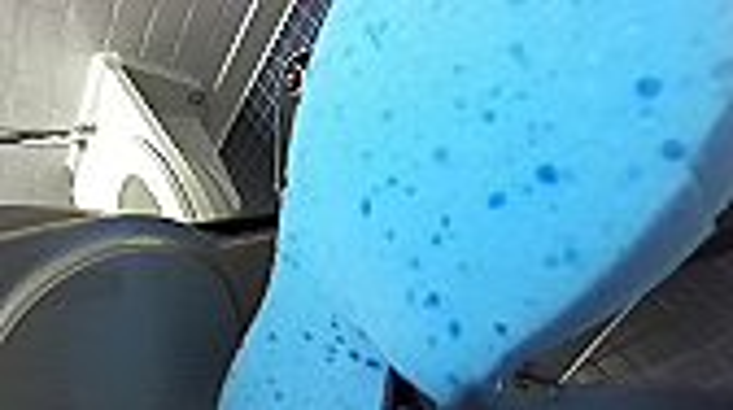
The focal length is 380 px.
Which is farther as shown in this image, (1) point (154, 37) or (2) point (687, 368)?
(1) point (154, 37)

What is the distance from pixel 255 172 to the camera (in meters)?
1.140

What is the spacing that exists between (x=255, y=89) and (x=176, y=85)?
0.705 feet

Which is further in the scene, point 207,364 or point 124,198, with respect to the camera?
point 124,198

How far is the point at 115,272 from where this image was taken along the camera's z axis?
0.499 ft

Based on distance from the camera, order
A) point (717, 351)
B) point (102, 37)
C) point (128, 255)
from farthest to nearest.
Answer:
point (102, 37) > point (717, 351) > point (128, 255)

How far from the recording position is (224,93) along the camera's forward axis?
43.49 inches

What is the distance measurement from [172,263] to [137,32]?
945 mm

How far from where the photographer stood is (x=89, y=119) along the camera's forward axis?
36.49 inches

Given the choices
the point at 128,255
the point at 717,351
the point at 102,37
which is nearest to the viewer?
the point at 128,255

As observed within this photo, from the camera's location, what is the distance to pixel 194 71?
3.352 ft

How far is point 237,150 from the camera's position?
1.177m

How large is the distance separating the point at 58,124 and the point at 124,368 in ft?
3.346

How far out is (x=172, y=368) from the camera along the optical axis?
174 millimetres

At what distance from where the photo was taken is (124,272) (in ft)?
0.506

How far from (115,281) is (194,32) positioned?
987mm

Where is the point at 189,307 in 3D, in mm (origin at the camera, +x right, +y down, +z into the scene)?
(-77, 46, 175)

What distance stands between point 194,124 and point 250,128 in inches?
6.18

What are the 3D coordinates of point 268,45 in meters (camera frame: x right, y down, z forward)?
(-0.251, -0.466, 1.089)

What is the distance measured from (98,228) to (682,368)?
83.2cm

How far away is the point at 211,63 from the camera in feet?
3.397

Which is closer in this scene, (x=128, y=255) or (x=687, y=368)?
(x=128, y=255)

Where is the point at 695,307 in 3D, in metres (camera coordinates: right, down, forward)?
(0.542, 0.158, 0.602)
